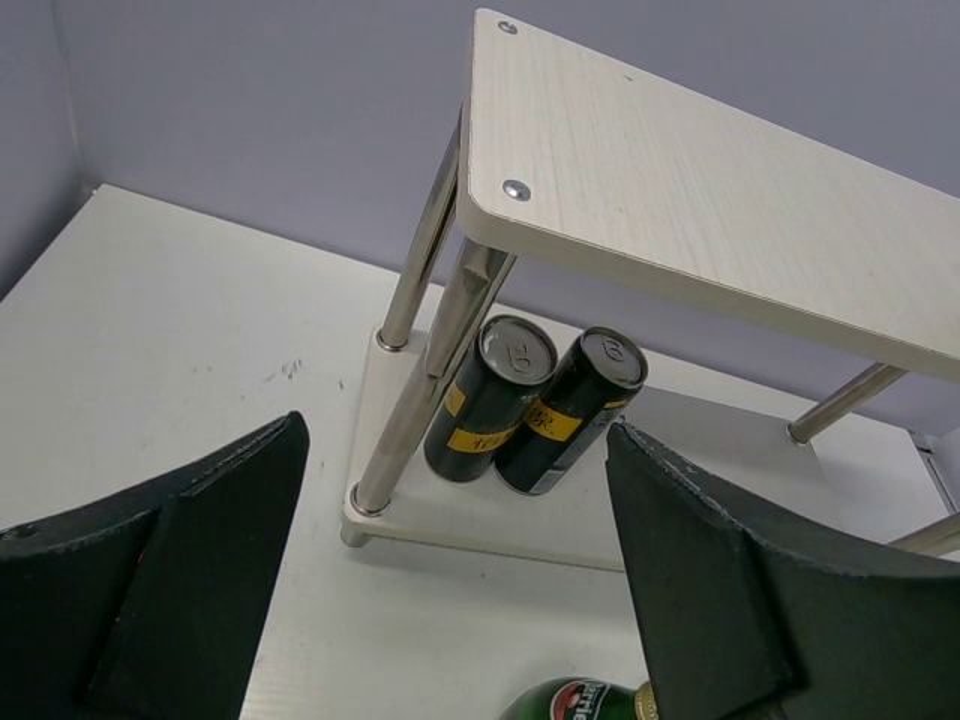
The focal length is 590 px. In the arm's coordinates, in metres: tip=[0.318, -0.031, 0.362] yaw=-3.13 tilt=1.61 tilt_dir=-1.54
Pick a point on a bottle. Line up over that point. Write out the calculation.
Bottle: pixel (572, 698)
Going straight down, the gripper lands at: (290, 711)
Offset right in the picture ≈ 0.155 m
Offset up in the picture ≈ 0.000 m
Picture right, in the arm's axes = (cos(yaw), sin(yaw)) = (cos(-3.13), sin(-3.13)) = (-1.000, -0.012)
Picture up, in the arm's axes = (-sin(yaw), cos(yaw)) = (0.012, -1.000)
Move = offset right · picture right + offset up · picture up = 0.155 · (-1.000, -0.012) + 0.000 · (0.012, -1.000) = (-0.155, -0.002) m
Target = tip + move = (0.318, -0.031) + (-0.155, -0.002) = (0.163, -0.033) m
Length of the move = √((-0.155)² + (-0.002)²) = 0.155 m
Already lined up (within 0.02 m)? 0.155 ≥ 0.02, so no
